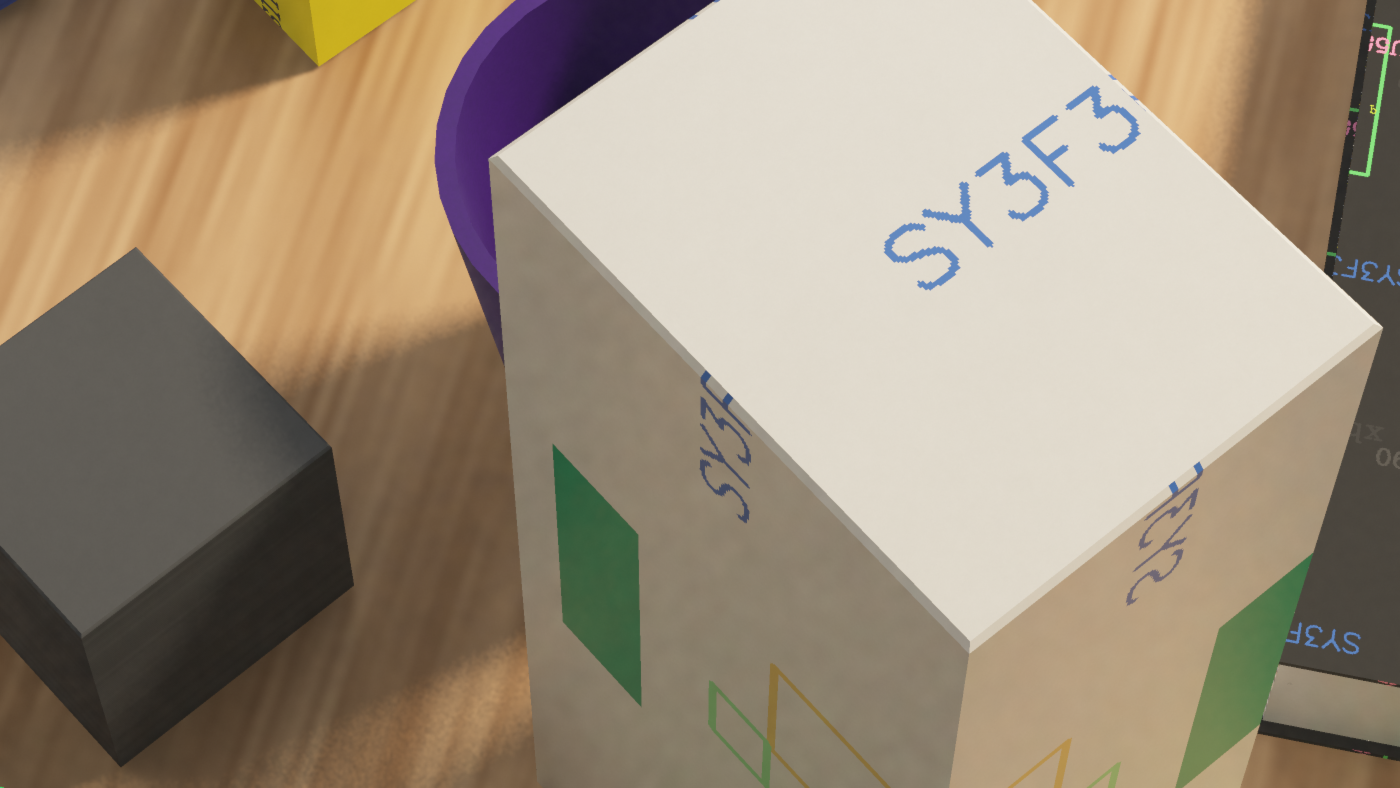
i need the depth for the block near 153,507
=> 0.582 m.
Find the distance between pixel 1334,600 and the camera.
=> 0.598 m.
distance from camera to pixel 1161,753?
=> 0.513 m.
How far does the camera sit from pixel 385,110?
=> 0.672 m.
